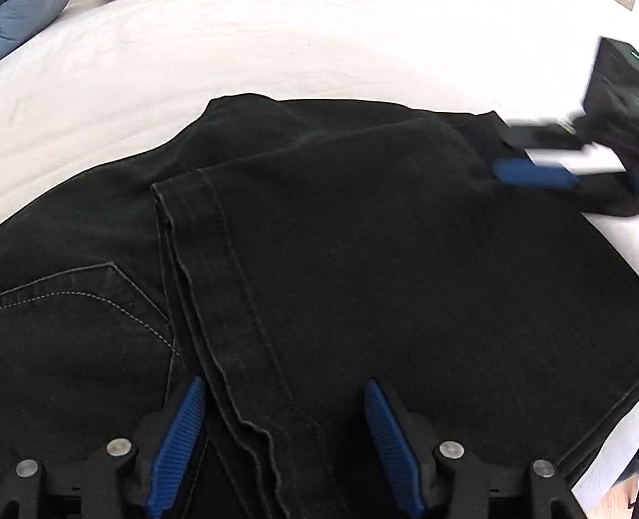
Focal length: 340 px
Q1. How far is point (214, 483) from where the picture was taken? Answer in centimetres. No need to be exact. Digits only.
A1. 9

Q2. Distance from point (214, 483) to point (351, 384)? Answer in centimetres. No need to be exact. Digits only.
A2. 6

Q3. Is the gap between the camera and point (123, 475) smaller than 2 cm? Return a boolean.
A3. false

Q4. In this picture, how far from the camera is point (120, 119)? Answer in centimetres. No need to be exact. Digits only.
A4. 20

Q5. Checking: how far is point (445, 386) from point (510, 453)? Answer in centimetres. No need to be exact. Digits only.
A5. 4

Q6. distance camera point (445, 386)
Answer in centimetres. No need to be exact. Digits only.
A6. 12

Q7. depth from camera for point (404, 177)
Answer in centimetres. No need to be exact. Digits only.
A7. 16

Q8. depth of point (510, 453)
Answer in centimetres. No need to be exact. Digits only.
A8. 10

